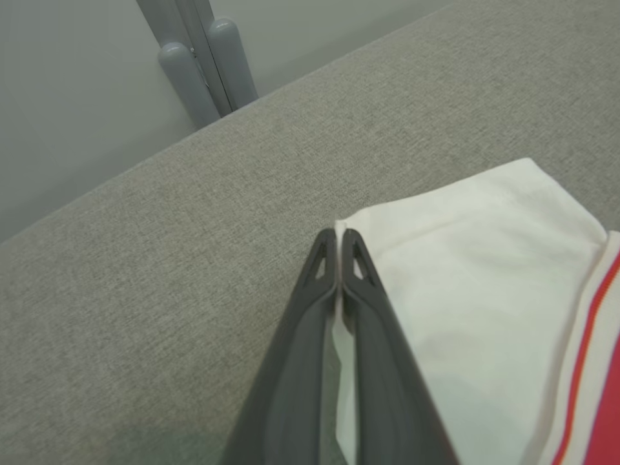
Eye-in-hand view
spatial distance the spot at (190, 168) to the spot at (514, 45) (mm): 221
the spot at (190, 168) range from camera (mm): 167
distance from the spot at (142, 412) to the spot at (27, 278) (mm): 85
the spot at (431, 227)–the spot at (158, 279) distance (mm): 120
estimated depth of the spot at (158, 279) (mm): 137
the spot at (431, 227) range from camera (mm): 137
